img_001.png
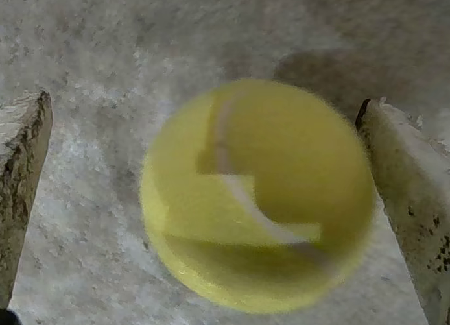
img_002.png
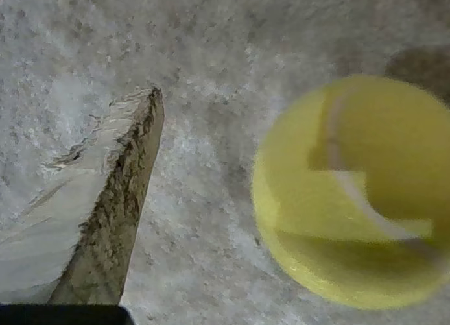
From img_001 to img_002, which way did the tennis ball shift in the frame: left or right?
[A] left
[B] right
B
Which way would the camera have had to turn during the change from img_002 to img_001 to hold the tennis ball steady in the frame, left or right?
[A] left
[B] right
A
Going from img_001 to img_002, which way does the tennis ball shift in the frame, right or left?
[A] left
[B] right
B
